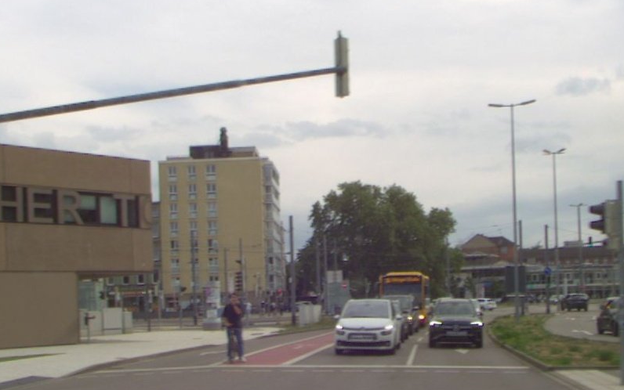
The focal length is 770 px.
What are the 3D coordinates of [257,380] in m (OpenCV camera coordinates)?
(-1.08, 3.50, 14.78)

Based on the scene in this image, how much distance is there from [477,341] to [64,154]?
17586 mm

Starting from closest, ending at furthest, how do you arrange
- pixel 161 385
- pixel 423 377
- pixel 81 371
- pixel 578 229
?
pixel 161 385
pixel 423 377
pixel 81 371
pixel 578 229

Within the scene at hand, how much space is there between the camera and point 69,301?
30360mm

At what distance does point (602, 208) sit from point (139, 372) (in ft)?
35.5

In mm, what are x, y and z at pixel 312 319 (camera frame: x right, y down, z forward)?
(-10, 7505, 47793)

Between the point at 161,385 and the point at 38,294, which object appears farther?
the point at 38,294

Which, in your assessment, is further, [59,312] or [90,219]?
[90,219]

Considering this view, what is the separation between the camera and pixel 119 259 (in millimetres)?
32180

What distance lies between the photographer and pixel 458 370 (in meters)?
17.3

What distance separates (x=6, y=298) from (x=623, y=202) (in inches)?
903

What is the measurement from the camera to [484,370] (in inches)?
678

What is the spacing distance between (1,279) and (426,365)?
57.8 ft

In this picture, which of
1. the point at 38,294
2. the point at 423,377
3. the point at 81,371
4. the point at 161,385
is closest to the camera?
the point at 161,385

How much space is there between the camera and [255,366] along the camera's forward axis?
18.5 meters

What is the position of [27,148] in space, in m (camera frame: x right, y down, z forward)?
(-11.04, -1.68, 30.08)

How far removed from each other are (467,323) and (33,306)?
648 inches

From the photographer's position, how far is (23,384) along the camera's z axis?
16.1m

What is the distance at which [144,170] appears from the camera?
110 feet

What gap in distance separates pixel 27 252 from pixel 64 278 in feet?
5.78

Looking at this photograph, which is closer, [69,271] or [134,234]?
[69,271]

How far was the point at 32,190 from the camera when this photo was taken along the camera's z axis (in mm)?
30000

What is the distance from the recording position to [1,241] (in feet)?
94.6
